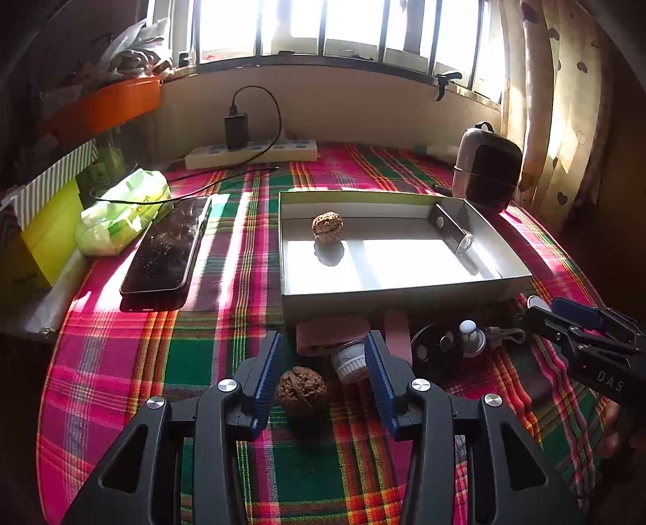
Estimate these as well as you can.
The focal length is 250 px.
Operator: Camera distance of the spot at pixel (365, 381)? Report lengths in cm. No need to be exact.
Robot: Estimated at 15 cm.
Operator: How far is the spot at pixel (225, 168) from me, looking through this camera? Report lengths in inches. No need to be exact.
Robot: I'd estimate 16 in.
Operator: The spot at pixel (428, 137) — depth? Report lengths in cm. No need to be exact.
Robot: The spot at pixel (428, 137) sits about 54 cm away.
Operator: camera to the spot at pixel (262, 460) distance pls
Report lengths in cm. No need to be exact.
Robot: The depth is 11 cm.
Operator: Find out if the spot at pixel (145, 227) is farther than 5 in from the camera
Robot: yes
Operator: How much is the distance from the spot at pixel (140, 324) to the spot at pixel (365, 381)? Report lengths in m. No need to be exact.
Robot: I get 0.18 m.
